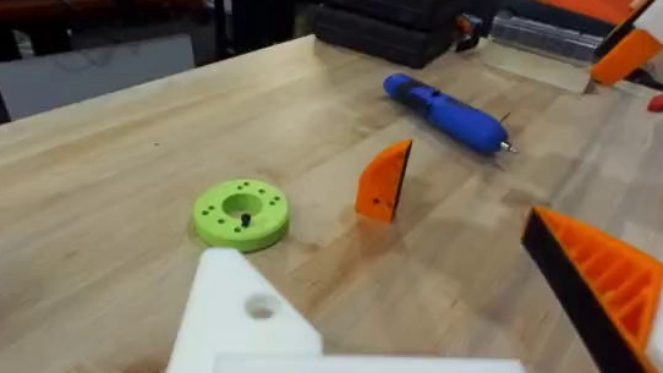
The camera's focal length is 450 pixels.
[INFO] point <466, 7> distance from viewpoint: 34.6 inches
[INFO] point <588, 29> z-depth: 29.5 inches
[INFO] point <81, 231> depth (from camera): 15.6 inches
